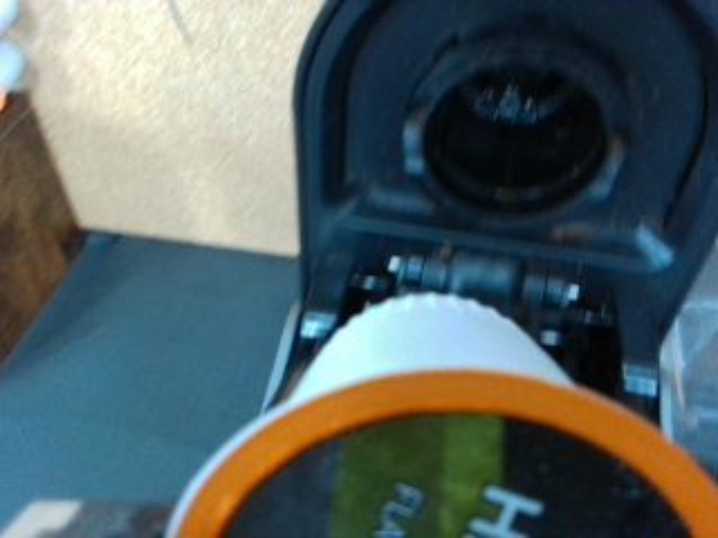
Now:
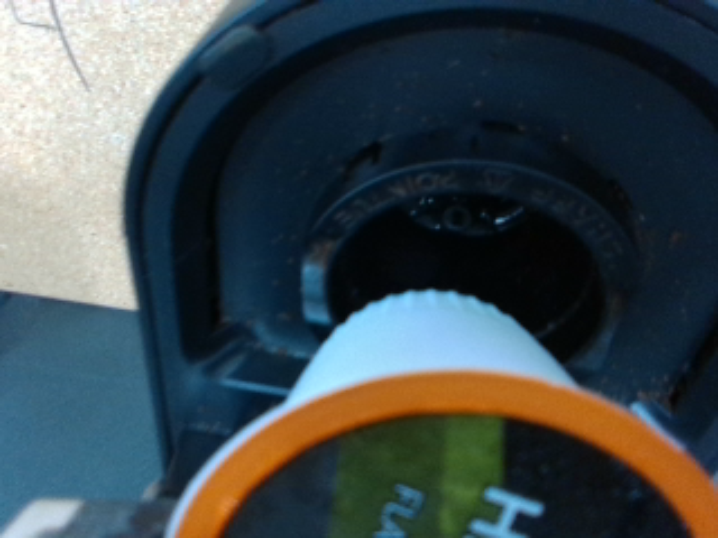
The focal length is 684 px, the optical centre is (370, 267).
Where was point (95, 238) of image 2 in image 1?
[195, 180]
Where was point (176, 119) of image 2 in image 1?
[332, 25]
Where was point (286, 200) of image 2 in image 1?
[394, 83]
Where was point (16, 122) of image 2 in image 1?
[130, 76]
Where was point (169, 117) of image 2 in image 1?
[328, 23]
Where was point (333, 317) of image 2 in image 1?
[426, 170]
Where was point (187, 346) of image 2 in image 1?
[325, 193]
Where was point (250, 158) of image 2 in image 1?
[372, 53]
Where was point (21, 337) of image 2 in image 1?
[133, 268]
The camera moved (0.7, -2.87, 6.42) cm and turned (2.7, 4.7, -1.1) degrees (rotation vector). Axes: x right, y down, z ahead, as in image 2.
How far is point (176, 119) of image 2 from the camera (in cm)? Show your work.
In image 1: (332, 25)
Lens distortion: small
With the camera's turn undone = (332, 25) rotated by (-2.7, -4.7, 1.1) degrees = (281, 58)
Shift in x = 281 - 176 = 105 px
Pixels from centre = 281 - 370 = -89 px
Depth = (focal length * move right - pixels from centre * move ahead) / shift = (684 * 0.7 - (-89) * 6.42) / 105 = (478.8 - (-571.38)) / 105 = 1050.18 / 105 = 10.0 cm
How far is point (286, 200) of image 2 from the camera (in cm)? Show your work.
In image 1: (394, 83)
Lens distortion: small
With the camera's turn undone = (394, 83) rotated by (-2.7, -4.7, 1.1) degrees = (341, 117)
Shift in y = 117 - 200 = -83 px
Pixels from centre = 117 - 267 = -150 px
Depth = (focal length * move down - pixels from centre * move ahead) / shift = (684 * (-2.87) - (-150) * 6.42) / (-83) = (-1963.08 - (-963)) / (-83) = -1000.08 / (-83) = 12.0 cm
